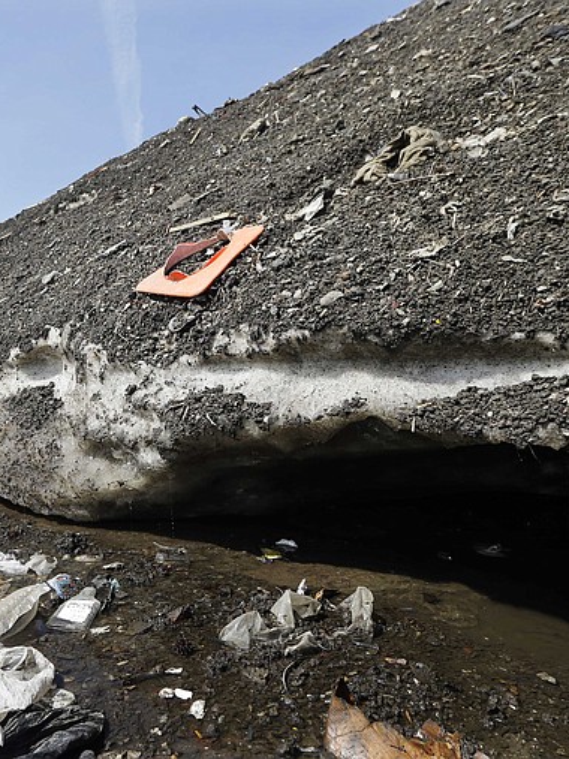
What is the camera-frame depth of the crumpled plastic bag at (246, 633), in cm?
259.8
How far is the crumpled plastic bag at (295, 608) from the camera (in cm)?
274.0
